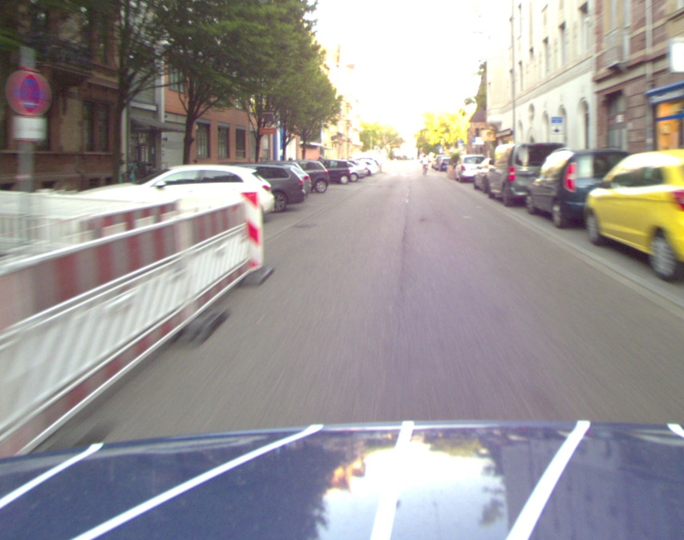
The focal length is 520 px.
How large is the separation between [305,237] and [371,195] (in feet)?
38.4

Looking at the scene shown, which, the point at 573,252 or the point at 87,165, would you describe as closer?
the point at 573,252

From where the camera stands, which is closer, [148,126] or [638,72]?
[638,72]

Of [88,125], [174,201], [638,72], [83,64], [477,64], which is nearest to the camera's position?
[174,201]

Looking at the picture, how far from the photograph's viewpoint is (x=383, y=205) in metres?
18.2

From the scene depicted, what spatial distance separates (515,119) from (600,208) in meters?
26.7

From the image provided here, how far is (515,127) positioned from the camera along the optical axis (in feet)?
104

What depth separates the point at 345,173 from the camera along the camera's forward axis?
32.2 metres

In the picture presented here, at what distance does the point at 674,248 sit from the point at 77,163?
71.1 ft

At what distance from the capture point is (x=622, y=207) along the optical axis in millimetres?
6656

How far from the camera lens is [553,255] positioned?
8.24m

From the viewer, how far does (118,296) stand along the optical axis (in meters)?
3.99

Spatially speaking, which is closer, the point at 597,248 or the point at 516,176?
the point at 597,248

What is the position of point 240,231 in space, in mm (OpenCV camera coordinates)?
(-1254, -525, 6915)

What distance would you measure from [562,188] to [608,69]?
8.00 m

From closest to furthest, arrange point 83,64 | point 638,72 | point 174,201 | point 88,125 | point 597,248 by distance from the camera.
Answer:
1. point 597,248
2. point 174,201
3. point 638,72
4. point 83,64
5. point 88,125

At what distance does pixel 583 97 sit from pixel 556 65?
4295 mm

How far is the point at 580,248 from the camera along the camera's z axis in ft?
28.4

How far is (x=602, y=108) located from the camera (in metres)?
16.5

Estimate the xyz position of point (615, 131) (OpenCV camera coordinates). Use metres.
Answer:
(9.28, -4.56, 16.03)

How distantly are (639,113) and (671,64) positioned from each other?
357cm

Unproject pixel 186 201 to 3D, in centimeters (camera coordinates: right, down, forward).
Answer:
(-344, -162, 1223)

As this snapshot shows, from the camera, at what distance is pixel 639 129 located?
13607 millimetres
